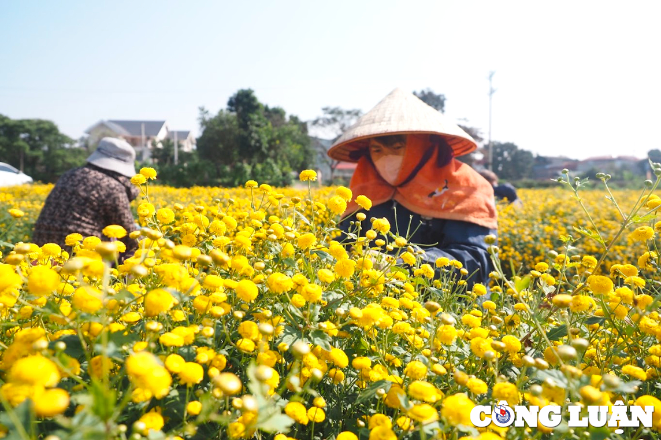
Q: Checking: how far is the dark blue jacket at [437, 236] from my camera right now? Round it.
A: ~60 in
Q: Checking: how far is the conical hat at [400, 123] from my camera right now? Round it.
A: ~59 in
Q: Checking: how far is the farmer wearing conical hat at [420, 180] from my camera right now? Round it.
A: ~60 in
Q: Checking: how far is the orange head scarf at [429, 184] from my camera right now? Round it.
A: ~59 in
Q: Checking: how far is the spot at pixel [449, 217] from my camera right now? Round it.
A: ~58 in
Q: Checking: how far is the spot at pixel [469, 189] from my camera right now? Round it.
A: ~60 in
